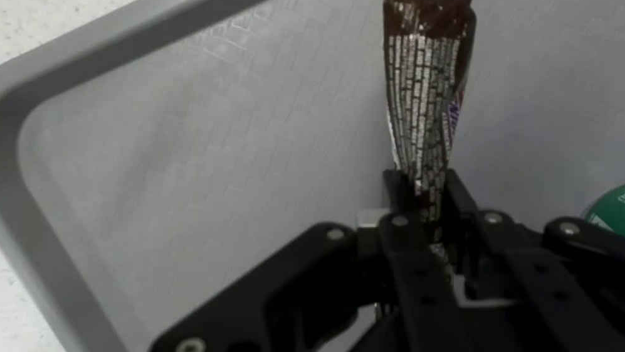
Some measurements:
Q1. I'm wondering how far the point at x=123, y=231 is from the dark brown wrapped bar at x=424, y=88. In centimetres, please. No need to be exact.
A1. 19

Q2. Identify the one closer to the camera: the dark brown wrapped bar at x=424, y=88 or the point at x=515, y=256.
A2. point at x=515, y=256

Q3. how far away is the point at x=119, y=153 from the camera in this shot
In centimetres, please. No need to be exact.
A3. 24

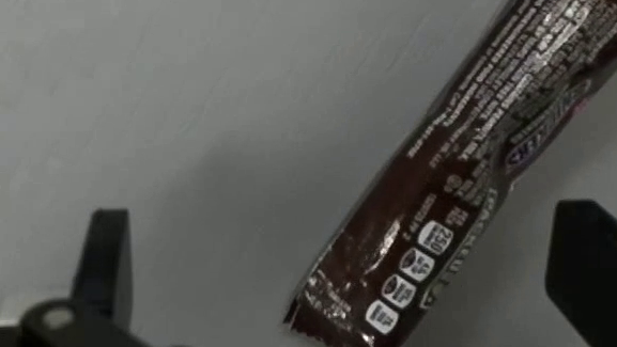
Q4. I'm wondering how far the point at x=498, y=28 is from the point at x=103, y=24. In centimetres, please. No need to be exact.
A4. 10

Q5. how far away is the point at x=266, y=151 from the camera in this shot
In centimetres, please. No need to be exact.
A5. 23

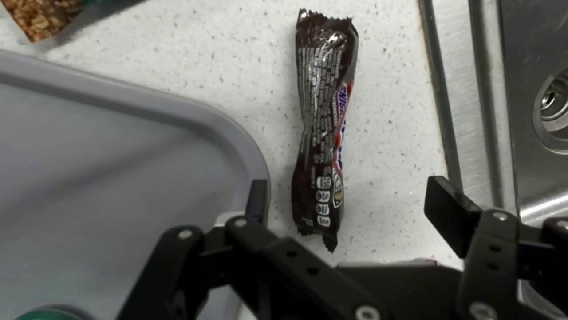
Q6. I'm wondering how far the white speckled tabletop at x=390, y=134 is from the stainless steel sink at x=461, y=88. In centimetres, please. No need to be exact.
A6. 5

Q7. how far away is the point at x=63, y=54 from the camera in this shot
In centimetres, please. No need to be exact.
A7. 17

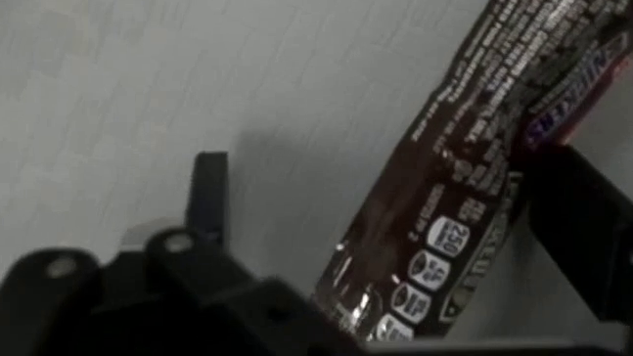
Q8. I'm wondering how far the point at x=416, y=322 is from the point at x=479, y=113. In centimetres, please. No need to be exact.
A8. 5

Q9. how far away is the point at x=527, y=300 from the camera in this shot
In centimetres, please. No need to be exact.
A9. 19

